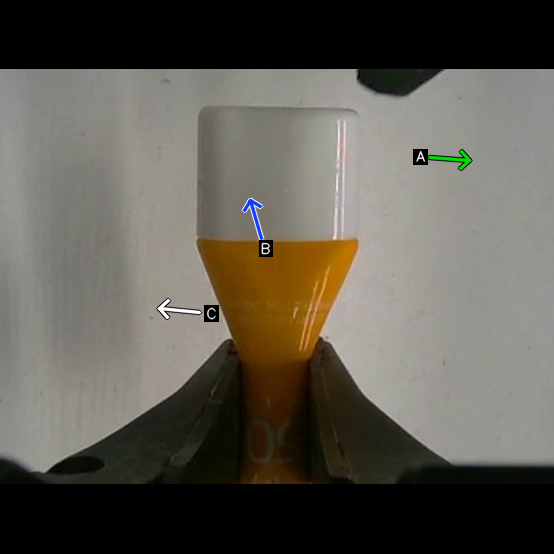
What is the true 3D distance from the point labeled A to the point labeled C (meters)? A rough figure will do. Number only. 0.18
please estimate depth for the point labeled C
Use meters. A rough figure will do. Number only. 0.25
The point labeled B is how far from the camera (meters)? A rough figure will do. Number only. 0.12
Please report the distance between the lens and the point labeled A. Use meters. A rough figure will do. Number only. 0.32
